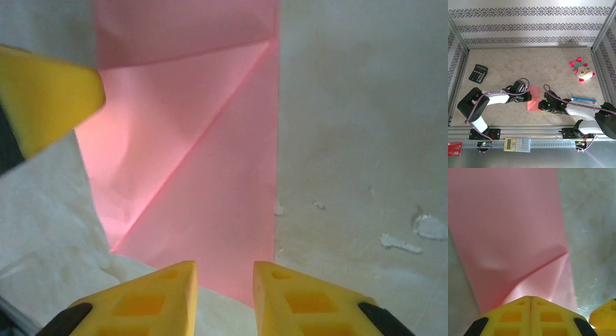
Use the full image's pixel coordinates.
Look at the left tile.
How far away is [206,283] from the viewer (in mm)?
127

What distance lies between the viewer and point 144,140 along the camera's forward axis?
0.134 meters

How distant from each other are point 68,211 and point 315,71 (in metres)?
0.175

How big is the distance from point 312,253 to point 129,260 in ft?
0.346

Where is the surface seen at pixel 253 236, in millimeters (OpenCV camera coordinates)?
(12, 26, 109)

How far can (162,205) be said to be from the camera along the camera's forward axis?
0.442 feet

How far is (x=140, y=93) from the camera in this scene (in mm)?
131

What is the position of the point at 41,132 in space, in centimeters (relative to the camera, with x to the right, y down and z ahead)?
(-6.3, -1.3, 9.4)

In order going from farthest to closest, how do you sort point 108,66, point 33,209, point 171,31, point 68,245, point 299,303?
point 33,209
point 68,245
point 108,66
point 171,31
point 299,303

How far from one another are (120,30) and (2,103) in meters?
0.070

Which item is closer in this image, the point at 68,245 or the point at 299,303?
the point at 299,303

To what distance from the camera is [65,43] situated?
6.21 inches

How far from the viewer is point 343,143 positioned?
0.087 metres

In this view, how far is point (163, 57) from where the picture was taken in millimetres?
120

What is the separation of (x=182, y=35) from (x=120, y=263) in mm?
127

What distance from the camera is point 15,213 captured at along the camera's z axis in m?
0.231

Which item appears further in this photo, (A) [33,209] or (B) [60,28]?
(A) [33,209]
